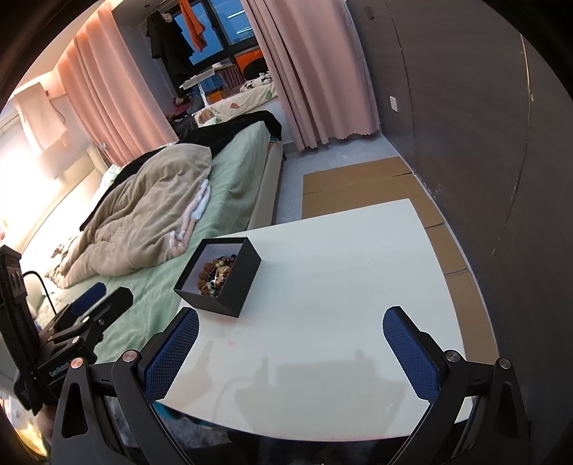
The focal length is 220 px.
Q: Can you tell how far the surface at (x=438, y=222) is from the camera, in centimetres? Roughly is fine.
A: 81 centimetres from the camera.
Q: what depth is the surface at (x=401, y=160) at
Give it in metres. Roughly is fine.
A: The camera is 1.21 metres from the surface at (x=401, y=160).
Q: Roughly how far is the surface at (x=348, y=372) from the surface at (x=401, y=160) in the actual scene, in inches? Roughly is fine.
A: About 54 inches apart.
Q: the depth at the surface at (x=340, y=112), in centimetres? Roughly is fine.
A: It's 141 centimetres away.
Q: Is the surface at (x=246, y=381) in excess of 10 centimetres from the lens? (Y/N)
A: Y
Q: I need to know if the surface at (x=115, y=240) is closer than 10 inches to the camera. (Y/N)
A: N
